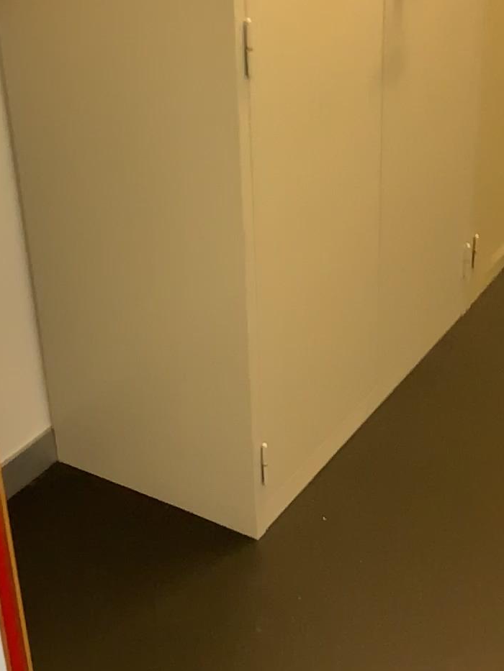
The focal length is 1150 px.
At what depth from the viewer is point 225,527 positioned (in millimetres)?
2237

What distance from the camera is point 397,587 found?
6.84ft

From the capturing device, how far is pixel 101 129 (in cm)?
196

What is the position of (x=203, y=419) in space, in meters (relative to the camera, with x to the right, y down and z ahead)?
(-0.09, 0.15, 2.14)

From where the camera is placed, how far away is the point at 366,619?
2.02m

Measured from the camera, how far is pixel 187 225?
1.94 m

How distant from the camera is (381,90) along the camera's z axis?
220 cm

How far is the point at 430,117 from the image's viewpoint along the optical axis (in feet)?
7.99

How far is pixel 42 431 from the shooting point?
241 cm

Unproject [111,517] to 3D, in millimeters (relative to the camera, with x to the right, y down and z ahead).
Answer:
(-273, 353, 2295)

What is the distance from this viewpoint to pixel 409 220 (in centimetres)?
248

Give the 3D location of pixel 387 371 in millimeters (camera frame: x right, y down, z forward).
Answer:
(303, 80, 2589)
